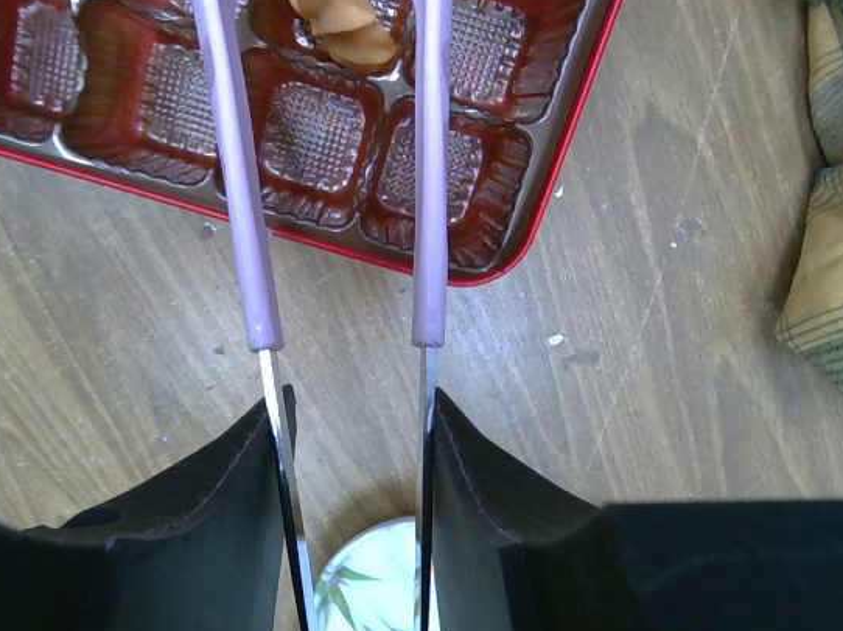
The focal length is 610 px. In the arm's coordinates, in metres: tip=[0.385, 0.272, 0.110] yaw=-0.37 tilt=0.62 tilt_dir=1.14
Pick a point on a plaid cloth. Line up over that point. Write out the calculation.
Plaid cloth: pixel (829, 316)
Where the gripper would land: (355, 312)
Offset right in the picture ~ 0.162 m
Offset up in the picture ~ 0.004 m
Picture right, in the arm's axes = (cos(yaw), sin(yaw)) = (cos(-0.37), sin(-0.37)) = (0.932, -0.362)
Picture up, in the arm's axes = (-sin(yaw), cos(yaw)) = (0.362, 0.932)
Move = offset right * picture right + offset up * picture up = 0.162 * (0.932, -0.362) + 0.004 * (0.362, 0.932) = (0.152, -0.055) m
Target = tip + move = (0.385, 0.272) + (0.152, -0.055) = (0.537, 0.217) m
Length of the move = sqrt(0.152**2 + (-0.055)**2) = 0.162 m
Lined up already (within 0.02 m)? 0.162 >= 0.02, so no
